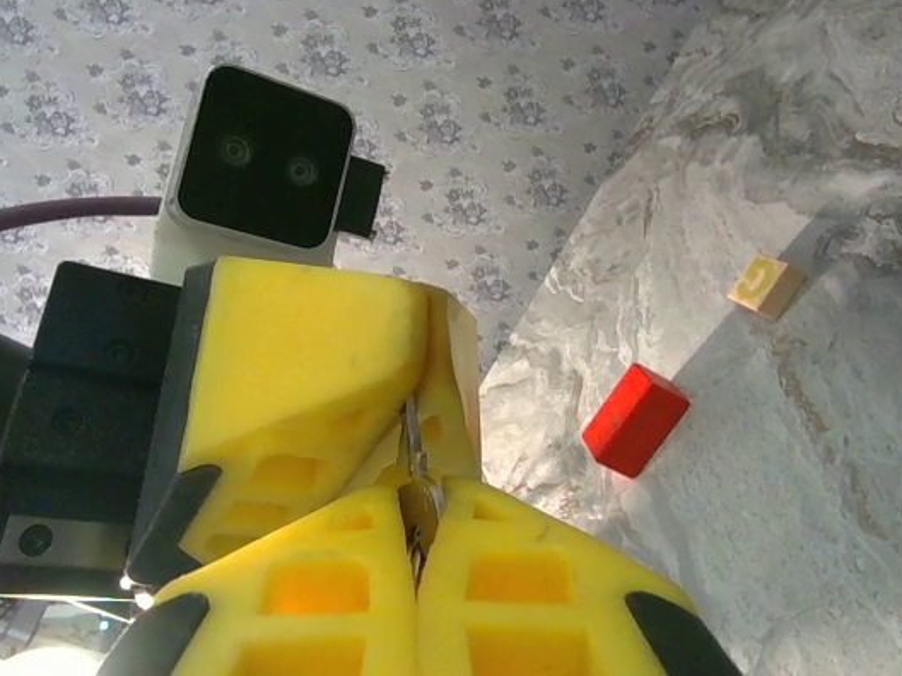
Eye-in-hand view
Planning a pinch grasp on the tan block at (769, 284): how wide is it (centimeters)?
About 2.7 centimeters

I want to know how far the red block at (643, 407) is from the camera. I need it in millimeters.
About 388 millimeters

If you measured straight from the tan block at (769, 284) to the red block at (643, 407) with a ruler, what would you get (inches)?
About 3.8 inches

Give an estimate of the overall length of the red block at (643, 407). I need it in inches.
About 2.4 inches

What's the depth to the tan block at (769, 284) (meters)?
About 0.358 meters

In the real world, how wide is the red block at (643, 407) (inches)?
About 1.5 inches

